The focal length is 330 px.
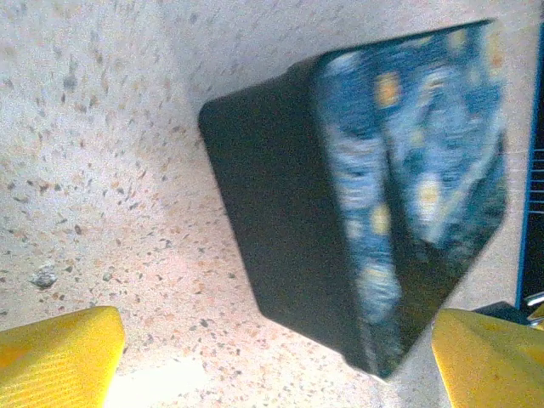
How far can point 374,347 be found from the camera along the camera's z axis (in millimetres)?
125

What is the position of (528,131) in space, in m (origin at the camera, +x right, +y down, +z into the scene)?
(0.417, -0.117, 0.532)

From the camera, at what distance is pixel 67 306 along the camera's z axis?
4.86 inches

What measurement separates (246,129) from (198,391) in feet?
0.422

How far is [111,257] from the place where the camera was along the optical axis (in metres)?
0.133

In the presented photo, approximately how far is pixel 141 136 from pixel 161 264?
5.6 centimetres

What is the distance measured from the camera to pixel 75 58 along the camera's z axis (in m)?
0.121

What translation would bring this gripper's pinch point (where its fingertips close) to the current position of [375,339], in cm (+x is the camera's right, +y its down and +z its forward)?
(3.8, 1.7, 3.1)

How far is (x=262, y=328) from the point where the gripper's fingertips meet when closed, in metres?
0.101

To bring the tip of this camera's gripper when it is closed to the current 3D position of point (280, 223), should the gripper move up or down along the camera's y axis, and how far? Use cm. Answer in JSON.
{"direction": "up", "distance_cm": 2.6}

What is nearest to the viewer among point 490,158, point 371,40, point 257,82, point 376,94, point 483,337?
point 483,337

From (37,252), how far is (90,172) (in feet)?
0.111

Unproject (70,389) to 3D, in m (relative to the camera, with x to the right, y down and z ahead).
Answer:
(-0.044, 0.041, 0.072)

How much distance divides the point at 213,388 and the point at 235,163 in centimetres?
11.5

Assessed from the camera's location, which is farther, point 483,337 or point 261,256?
point 261,256

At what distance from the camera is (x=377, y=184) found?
11.9 cm

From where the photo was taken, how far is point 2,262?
11.0 cm

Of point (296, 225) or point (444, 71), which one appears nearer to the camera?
point (296, 225)

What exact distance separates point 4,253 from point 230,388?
0.406ft

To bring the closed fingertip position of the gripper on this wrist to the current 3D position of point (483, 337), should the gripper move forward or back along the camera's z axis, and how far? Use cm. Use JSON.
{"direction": "back", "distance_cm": 2.1}

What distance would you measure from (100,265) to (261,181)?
0.236ft

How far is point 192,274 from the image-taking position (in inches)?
6.17

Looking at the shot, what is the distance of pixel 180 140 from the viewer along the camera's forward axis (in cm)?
14.9

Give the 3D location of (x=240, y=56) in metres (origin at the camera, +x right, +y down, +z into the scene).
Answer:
(-0.016, -0.075, 0.167)

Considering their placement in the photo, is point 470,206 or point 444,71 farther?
point 470,206

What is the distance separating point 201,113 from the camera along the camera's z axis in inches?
5.98

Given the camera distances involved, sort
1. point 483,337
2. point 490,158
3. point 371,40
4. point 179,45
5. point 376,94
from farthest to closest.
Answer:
point 371,40, point 490,158, point 179,45, point 376,94, point 483,337
